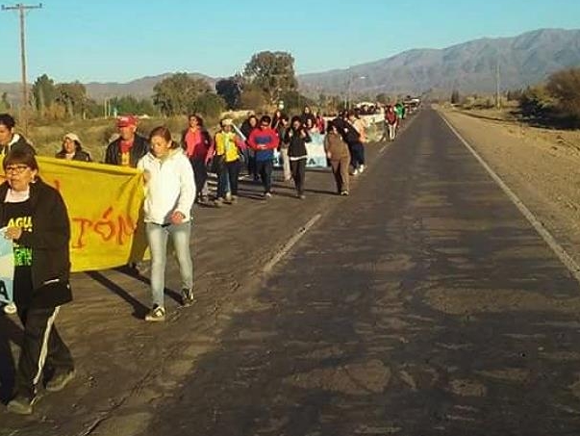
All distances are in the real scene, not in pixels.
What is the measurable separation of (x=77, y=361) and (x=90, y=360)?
102mm

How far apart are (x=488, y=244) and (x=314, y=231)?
9.45 feet

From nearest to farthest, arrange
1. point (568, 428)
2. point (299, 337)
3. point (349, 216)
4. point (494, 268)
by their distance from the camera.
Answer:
1. point (568, 428)
2. point (299, 337)
3. point (494, 268)
4. point (349, 216)

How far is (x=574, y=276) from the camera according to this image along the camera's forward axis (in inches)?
378

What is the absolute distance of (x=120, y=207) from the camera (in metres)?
9.94

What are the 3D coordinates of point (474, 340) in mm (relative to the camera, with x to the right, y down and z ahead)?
(1501, 993, 7113)

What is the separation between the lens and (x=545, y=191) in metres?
19.7

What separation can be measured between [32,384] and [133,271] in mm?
5021

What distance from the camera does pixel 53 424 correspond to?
5434 mm

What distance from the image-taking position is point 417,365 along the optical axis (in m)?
6.47

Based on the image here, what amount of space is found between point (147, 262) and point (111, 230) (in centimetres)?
126

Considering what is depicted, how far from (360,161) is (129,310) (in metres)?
16.4

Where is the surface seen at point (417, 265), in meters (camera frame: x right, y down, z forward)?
(1.53, 0.56, 10.46)

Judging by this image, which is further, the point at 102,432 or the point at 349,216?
the point at 349,216

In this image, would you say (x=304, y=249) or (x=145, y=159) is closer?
(x=145, y=159)

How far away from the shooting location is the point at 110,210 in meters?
9.96

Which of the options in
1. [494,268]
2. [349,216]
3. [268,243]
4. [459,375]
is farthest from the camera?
[349,216]

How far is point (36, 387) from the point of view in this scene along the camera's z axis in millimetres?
5958

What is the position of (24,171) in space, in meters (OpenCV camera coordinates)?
(-1.71, -0.30, 5.65)

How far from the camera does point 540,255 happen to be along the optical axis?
10.9m

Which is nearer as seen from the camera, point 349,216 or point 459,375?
point 459,375

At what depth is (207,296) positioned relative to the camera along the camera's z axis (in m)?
8.99

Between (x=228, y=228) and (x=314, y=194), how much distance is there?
5.33 metres
